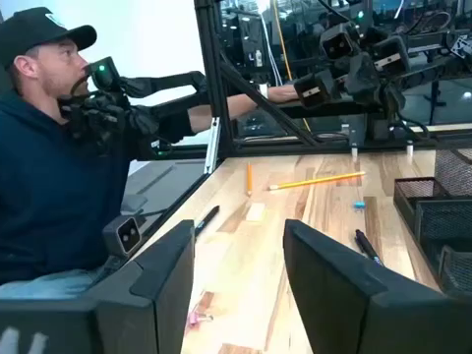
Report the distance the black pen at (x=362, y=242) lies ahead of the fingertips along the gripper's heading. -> 9.8 inches
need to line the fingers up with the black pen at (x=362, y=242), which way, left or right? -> right
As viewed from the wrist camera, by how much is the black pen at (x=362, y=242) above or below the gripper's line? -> down 6.4 inches
